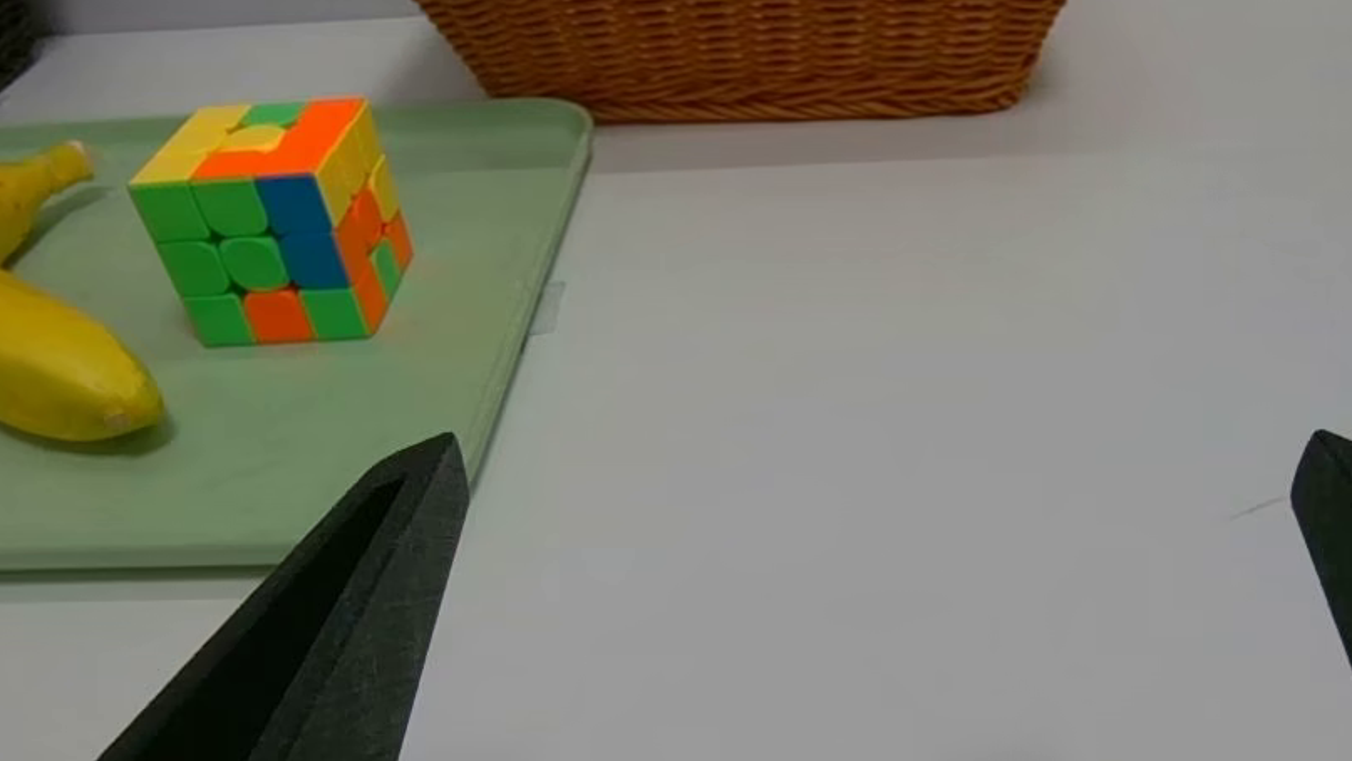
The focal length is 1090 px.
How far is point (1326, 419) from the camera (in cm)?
28.8
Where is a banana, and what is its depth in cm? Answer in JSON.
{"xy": [4, 346], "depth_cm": 28.8}
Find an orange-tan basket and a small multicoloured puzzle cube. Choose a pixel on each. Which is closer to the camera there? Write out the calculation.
Orange-tan basket: pixel (650, 10), depth ≈ 41.2 cm
Small multicoloured puzzle cube: pixel (263, 191), depth ≈ 30.3 cm
Depths: 30.3 < 41.2
Closer: small multicoloured puzzle cube
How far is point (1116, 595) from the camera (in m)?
0.246
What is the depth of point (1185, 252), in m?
0.357
